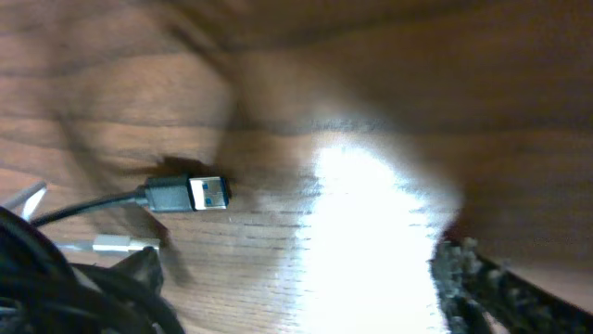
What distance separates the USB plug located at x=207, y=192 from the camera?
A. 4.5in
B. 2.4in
A.
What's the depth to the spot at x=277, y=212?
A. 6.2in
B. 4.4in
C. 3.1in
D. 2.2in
B.
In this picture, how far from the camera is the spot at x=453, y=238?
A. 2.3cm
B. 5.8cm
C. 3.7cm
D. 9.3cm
D.
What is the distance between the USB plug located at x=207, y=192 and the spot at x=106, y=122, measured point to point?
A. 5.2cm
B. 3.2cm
A.
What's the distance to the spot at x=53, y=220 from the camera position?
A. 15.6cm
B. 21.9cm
A.
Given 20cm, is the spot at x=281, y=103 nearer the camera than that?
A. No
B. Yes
B.
